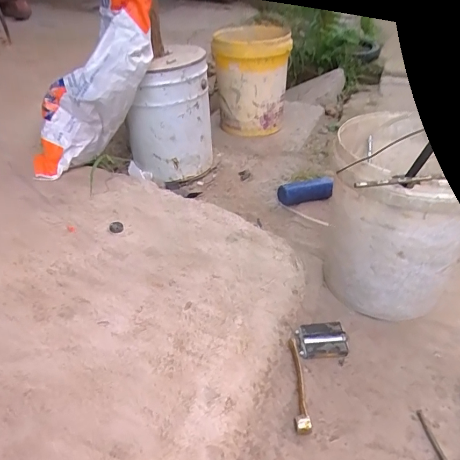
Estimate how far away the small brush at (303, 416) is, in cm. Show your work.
Edges: (288, 341), (305, 434)
True size parallel to the image plane ≈ 17.3 cm
Apparent size = sqrt((305 - 288)^2 + (434 - 341)^2) = 95 px
Focal length ≈ 410 px
Distance = focal length * true size / apparent size = 410 * 17.3 / 95 = 74.7 cm
